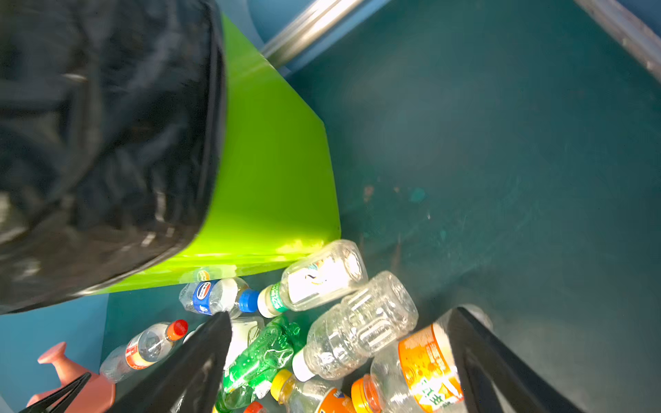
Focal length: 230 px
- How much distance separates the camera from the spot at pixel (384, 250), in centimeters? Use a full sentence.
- Measured from the camera, the spot at pixel (384, 250) is 30.5 cm away.
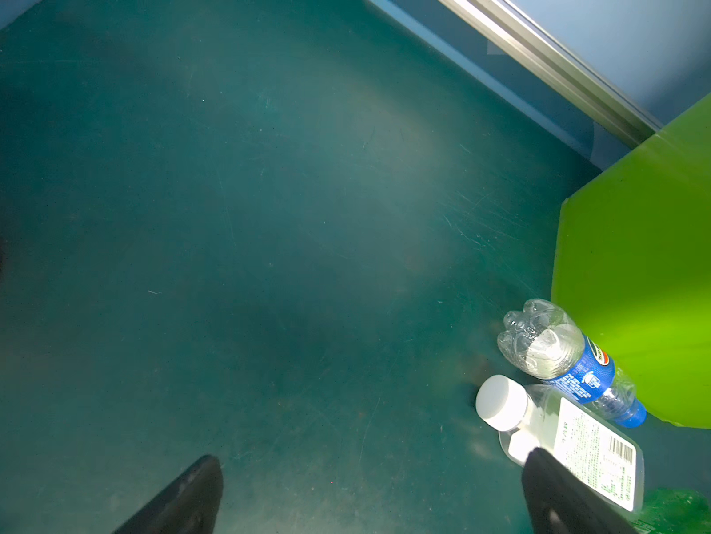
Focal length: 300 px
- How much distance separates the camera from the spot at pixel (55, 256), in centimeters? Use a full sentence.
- Measured from the camera, the spot at pixel (55, 256) is 19.9 cm away.
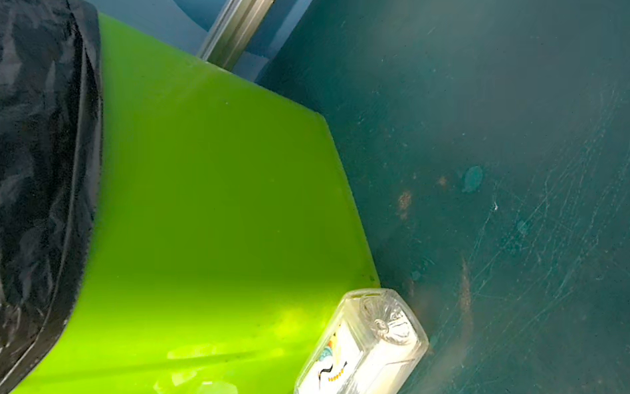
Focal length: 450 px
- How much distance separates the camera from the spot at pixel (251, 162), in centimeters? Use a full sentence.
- Measured from the camera, the spot at pixel (251, 162) is 36.1 cm away.
